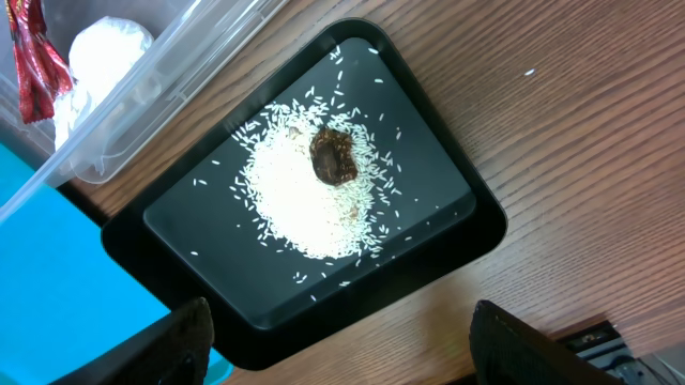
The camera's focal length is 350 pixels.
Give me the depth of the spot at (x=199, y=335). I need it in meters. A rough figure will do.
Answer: It's roughly 0.09 m from the lens.
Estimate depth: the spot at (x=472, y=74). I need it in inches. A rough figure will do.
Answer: Depth: 9 in.
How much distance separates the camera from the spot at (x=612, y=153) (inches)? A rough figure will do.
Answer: Roughly 10 in.
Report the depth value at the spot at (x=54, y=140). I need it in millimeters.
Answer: About 283 mm.
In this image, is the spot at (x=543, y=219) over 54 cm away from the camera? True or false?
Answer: false
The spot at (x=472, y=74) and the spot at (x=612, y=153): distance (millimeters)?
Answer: About 121 mm, straight-line.
